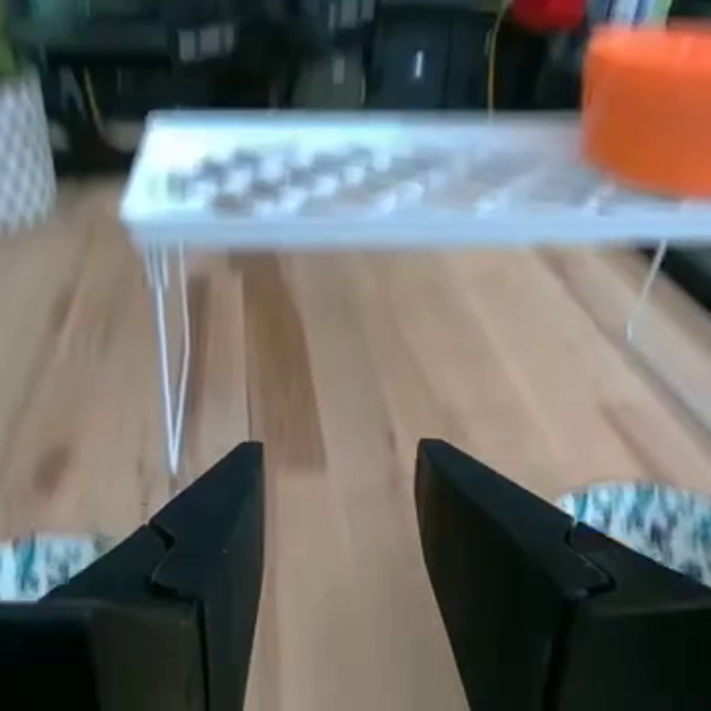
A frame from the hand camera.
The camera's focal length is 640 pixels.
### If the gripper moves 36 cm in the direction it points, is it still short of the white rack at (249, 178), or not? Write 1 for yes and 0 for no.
0

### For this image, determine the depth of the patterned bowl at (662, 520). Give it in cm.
27.2 cm.

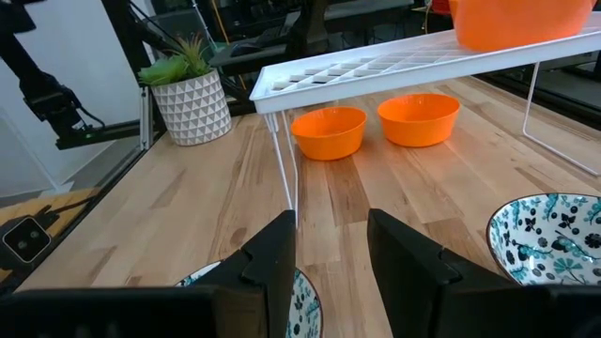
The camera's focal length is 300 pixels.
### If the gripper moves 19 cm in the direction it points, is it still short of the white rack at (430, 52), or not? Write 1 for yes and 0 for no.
1

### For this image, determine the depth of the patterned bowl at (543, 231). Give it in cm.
23.4 cm.

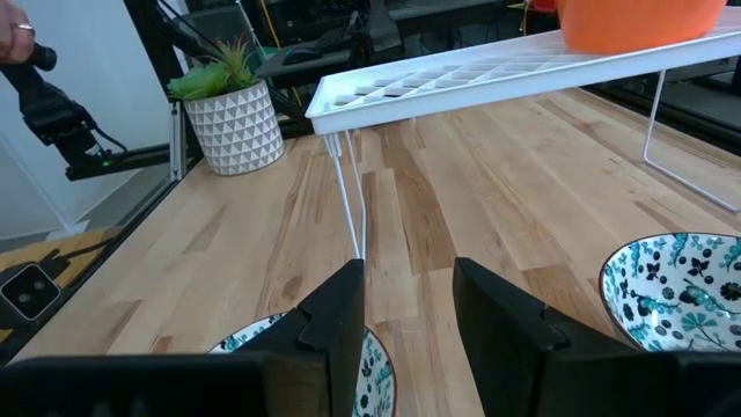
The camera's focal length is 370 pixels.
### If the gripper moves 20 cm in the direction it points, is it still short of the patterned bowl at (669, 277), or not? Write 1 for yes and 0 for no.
0

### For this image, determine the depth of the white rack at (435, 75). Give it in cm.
32.6 cm.

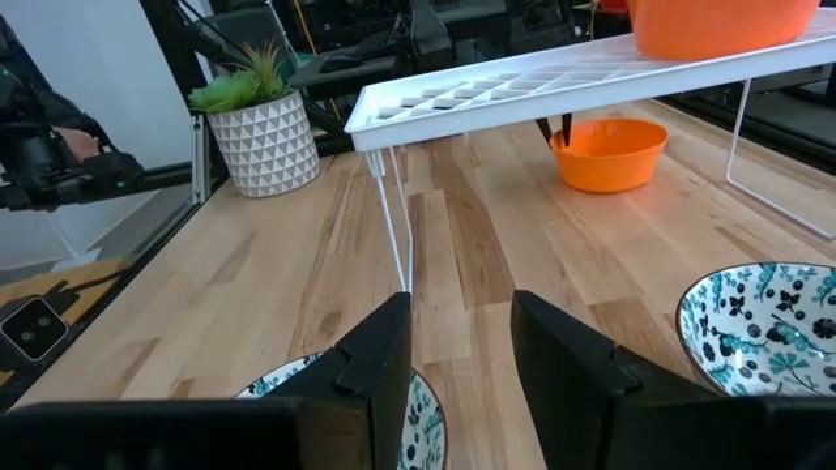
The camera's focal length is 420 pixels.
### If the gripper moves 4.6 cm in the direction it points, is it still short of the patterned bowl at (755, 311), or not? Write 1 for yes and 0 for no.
1

